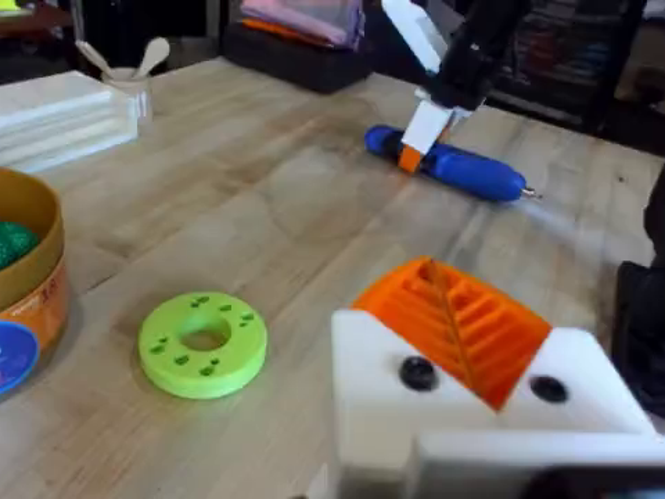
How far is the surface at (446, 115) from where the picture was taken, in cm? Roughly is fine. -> The camera is 58 centimeters from the surface at (446, 115).
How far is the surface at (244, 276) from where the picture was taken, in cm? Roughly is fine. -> The camera is 44 centimeters from the surface at (244, 276).
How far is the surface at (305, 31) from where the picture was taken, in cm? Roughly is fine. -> The camera is 83 centimeters from the surface at (305, 31).
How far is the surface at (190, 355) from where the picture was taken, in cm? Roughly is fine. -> The camera is 33 centimeters from the surface at (190, 355).
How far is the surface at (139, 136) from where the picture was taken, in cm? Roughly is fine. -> The camera is 62 centimeters from the surface at (139, 136).
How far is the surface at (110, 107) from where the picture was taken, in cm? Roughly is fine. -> The camera is 59 centimeters from the surface at (110, 107).
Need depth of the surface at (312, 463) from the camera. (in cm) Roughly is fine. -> 31 centimeters.
